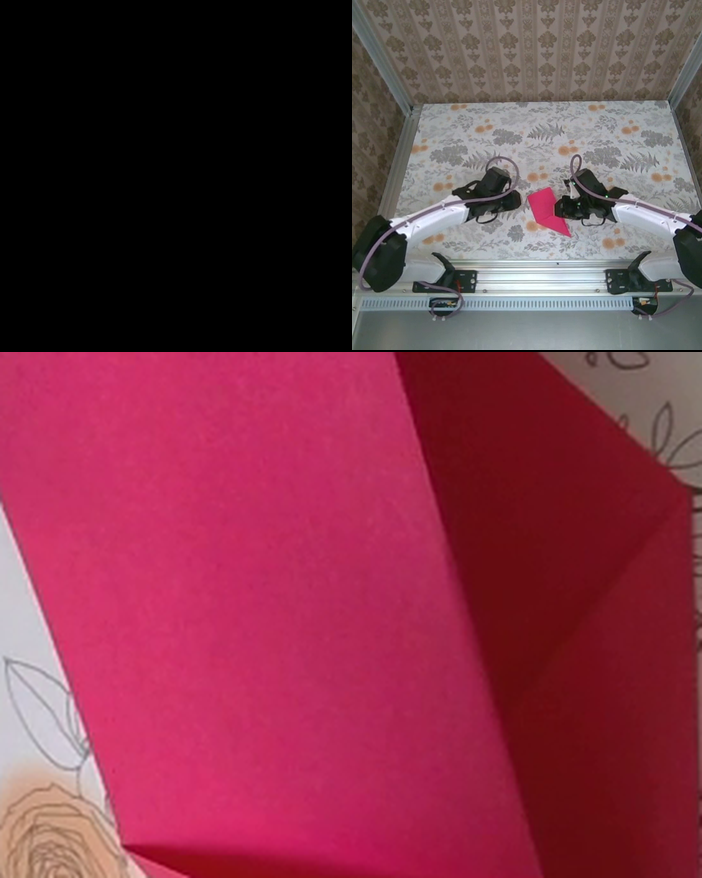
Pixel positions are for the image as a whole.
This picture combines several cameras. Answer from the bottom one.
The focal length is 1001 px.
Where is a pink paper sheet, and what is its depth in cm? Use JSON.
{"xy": [244, 555], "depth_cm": 12.3}
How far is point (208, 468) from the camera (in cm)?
12.2
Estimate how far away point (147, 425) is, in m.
0.126
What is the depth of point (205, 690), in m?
0.138
